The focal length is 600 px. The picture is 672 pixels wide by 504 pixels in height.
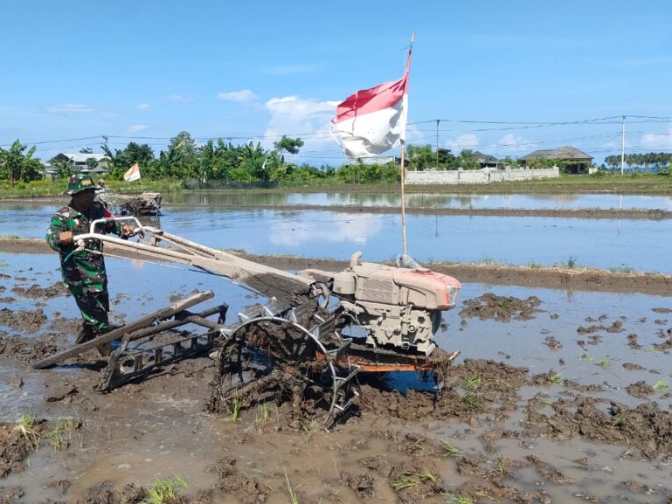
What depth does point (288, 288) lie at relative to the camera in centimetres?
466

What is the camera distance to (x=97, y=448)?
4.18 meters

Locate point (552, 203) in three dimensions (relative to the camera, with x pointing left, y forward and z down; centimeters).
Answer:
(-990, 2816, -224)

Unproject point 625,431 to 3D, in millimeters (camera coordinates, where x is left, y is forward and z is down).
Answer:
(-2062, 4416, 1279)

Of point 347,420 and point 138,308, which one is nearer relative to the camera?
point 347,420

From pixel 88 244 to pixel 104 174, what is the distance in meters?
52.4

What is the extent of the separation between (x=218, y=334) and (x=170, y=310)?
53 cm

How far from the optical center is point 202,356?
601 cm

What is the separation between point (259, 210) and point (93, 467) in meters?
24.0

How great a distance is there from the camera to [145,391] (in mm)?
5170

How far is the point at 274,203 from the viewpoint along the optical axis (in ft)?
108

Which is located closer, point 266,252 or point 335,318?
point 335,318

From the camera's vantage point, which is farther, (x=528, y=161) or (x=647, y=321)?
(x=528, y=161)

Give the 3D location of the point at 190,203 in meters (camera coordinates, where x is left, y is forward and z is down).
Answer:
(8.14, 33.39, -2.68)

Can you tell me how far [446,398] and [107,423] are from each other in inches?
104

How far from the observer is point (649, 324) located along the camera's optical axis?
741 centimetres

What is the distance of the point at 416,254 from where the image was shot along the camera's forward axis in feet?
43.3

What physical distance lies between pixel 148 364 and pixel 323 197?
3262 cm

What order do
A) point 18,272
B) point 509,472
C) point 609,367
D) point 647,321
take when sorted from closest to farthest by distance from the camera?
point 509,472 → point 609,367 → point 647,321 → point 18,272

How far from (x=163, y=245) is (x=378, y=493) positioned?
11.9 metres

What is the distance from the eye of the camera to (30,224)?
887 inches

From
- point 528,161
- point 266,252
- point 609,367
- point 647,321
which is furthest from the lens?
point 528,161

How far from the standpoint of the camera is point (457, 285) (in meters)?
4.43
